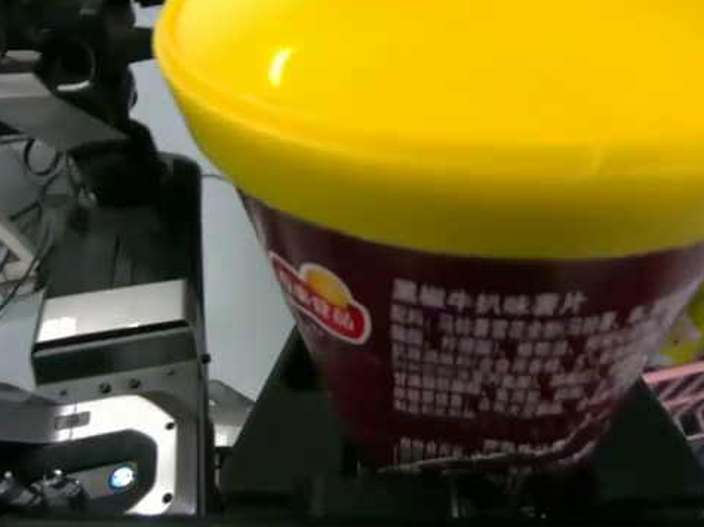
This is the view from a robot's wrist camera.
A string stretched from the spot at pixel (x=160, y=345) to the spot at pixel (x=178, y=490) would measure 5 inches.
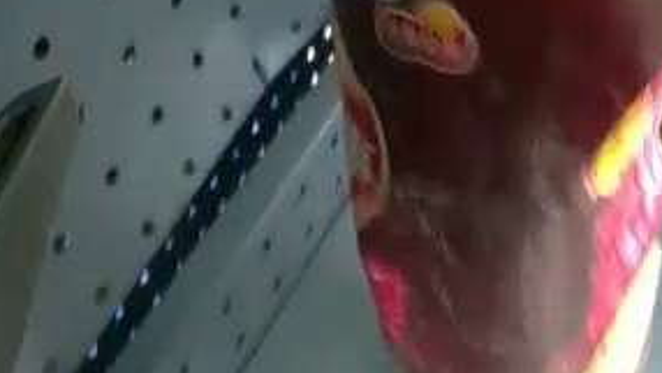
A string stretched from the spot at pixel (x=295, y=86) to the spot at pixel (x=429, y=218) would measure 6 inches.
